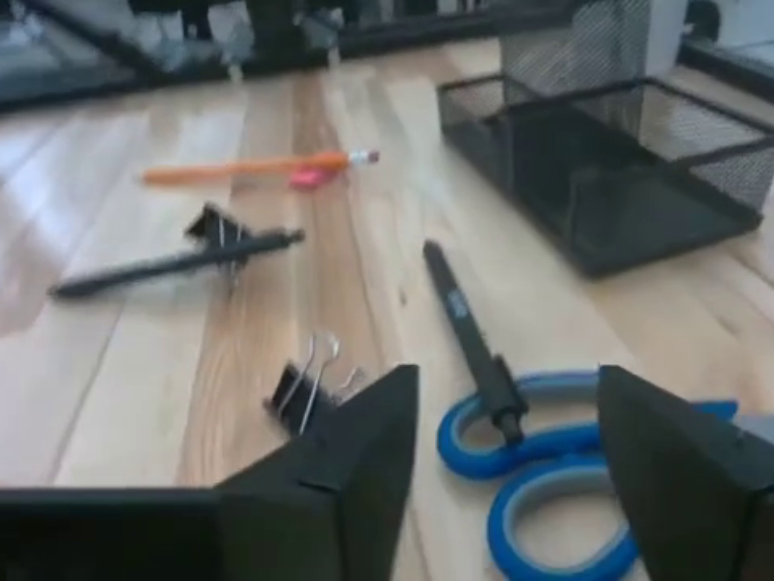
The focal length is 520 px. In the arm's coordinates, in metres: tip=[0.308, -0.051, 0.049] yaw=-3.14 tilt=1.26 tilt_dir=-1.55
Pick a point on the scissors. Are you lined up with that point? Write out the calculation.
Scissors: at (555, 468)
Spot straight below the gripper: (506, 528)
Offset right in the image ≈ 0.016 m
Offset up in the image ≈ 0.017 m
Image right, in the arm's axes = (cos(yaw), sin(yaw)) = (cos(-3.14), sin(-3.14)) = (-1.000, -0.002)
Image up, in the arm's axes = (-sin(yaw), cos(yaw)) = (0.002, -1.000)
Move = offset right * image right + offset up * image up = 0.016 * (-1.000, -0.002) + 0.017 * (0.002, -1.000) = (-0.016, -0.017) m
New position = tip + move = (0.308, -0.051) + (-0.016, -0.017) = (0.292, -0.068) m
Distance to move = sqrt((-0.016)^2 + (-0.017)^2) = 0.023 m
Lined up (within 0.02 m)? 0.023 >= 0.02, so no
